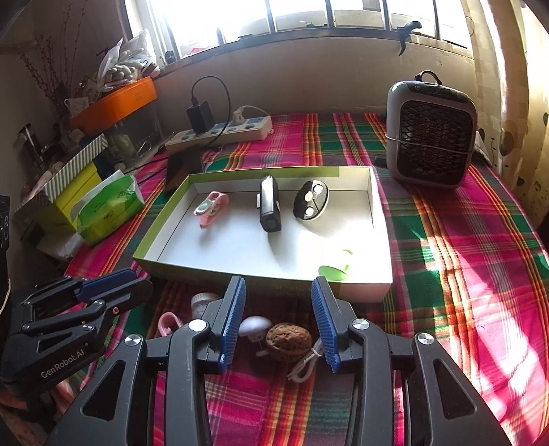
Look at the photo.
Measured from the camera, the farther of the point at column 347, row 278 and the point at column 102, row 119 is the point at column 102, row 119.
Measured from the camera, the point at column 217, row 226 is 26.0 centimetres away.
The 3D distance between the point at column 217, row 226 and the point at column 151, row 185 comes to 22.6 centimetres.
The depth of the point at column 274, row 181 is 26.2 centimetres.
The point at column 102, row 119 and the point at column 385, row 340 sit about 64.1 centimetres from each other.
